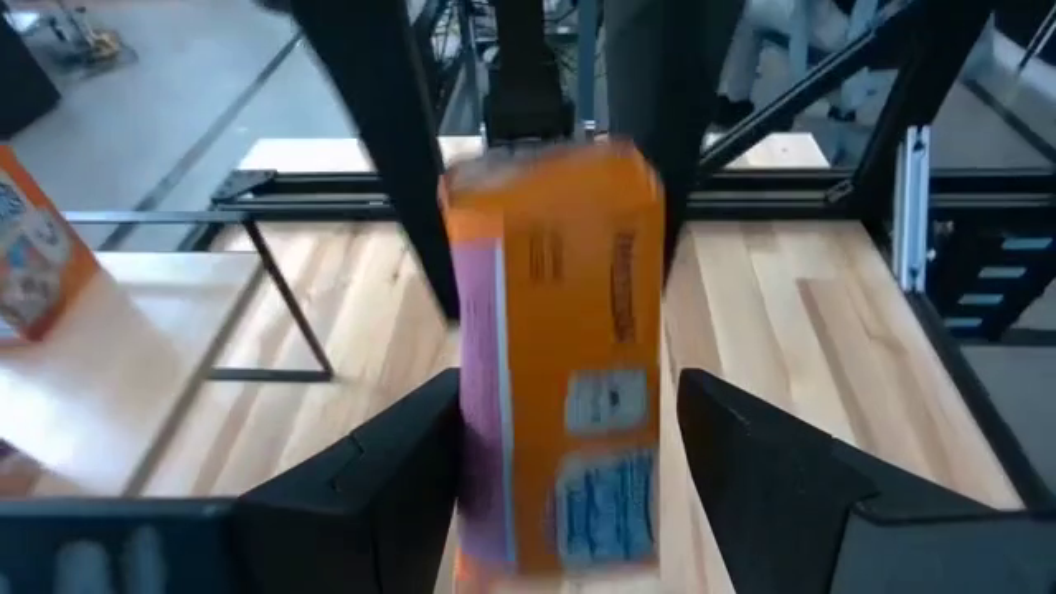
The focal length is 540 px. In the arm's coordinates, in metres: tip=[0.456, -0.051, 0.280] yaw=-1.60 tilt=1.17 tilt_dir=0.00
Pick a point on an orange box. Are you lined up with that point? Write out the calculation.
Orange box: pixel (555, 208)
Going straight down, the gripper lands at: (580, 394)
Error right in the image ≈ -0.004 m
Error up in the image ≈ 0.000 m
Image right, in the arm's axes = (cos(yaw), sin(yaw)) = (cos(-1.60), sin(-1.60)) = (-0.029, -1.000)
Image up, in the arm's axes = (-sin(yaw), cos(yaw)) = (1.000, -0.029)
Move = error right × image right + error up × image up = -0.004 × (-0.029, -1.000) + 0.000 × (1.000, -0.029) = (0.000, 0.004) m
New position = tip + move = (0.456, -0.051) + (0.000, 0.004) = (0.456, -0.047) m
Length of the move = √(0.000² + 0.004²) = 0.004 m
Lined up (within 0.02 m)? 0.004 < 0.02, so yes
